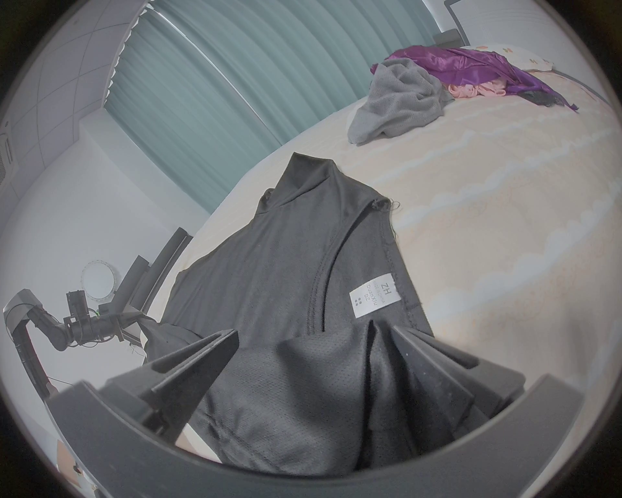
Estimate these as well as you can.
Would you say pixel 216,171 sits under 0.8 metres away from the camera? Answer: no
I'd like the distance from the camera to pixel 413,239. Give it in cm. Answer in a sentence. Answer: Pixel 413,239 appears at a camera distance of 11.2 centimetres.
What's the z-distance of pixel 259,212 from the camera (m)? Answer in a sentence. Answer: Along the camera's viewing axis, pixel 259,212 is 0.317 metres out.
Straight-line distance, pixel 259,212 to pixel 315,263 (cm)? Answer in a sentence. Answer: Pixel 315,263 lies at a distance from pixel 259,212 of about 21.3 centimetres.
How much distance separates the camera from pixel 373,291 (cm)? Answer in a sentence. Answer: Along the camera's viewing axis, pixel 373,291 is 10.1 centimetres out.
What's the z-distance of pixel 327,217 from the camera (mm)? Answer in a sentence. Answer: Seen from the camera, pixel 327,217 lies at a depth of 183 millimetres.
